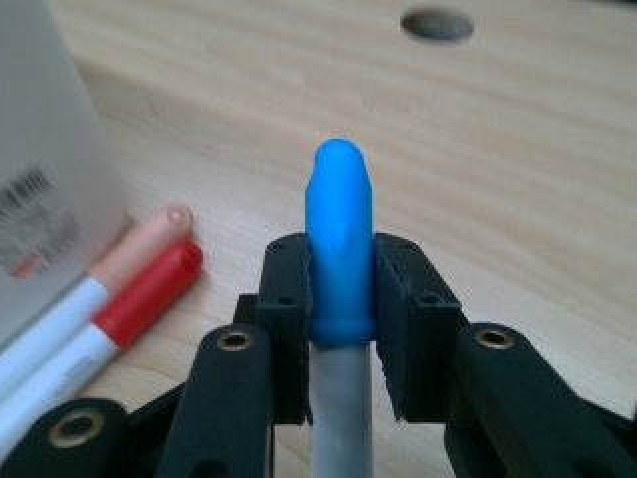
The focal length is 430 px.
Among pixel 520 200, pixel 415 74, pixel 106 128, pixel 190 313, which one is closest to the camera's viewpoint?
pixel 190 313

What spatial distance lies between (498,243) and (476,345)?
132mm

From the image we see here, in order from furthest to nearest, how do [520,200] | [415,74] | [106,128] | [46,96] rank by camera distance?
[415,74]
[106,128]
[520,200]
[46,96]

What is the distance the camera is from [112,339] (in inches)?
5.74

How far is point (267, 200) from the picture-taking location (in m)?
0.201

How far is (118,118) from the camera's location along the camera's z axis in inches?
9.26

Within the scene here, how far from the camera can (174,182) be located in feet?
0.680

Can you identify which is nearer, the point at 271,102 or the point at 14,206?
the point at 14,206

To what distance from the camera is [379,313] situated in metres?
0.094

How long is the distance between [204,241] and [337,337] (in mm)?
111

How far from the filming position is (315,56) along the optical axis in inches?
10.70

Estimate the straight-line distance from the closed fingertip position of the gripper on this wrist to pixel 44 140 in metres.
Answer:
0.092

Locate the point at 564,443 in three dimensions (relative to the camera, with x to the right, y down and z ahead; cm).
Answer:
(2.8, 2.3, 4.9)

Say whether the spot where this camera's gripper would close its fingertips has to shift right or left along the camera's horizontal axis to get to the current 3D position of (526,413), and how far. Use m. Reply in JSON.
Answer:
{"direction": "right", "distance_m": 0.021}

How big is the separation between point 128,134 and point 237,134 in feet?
0.194

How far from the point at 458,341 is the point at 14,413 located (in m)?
0.136

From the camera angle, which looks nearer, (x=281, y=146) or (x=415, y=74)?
(x=281, y=146)

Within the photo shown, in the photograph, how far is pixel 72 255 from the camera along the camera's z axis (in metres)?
0.150

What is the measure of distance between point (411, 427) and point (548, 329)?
0.217 ft

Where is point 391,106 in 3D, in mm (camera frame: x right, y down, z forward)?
(40, -74, 243)

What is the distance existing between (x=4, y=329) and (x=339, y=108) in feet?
0.609

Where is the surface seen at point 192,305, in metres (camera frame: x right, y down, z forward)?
(-0.050, 0.026, 0.169)

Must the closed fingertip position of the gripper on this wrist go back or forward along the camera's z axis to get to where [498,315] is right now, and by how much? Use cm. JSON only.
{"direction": "forward", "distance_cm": 5.6}

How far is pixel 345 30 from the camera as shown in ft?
0.952

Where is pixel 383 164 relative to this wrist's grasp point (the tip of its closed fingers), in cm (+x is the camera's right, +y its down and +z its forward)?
(2.7, -4.4, 10.3)

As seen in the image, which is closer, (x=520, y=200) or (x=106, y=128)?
(x=520, y=200)

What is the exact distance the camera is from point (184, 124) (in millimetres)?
232
